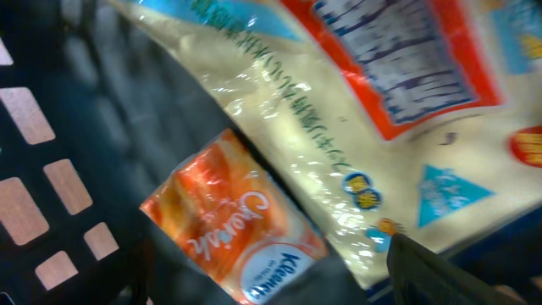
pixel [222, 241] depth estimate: 0.13 meters.
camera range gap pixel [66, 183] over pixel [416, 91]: 0.03 meters.
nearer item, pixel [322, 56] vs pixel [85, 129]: Pixel [322, 56].
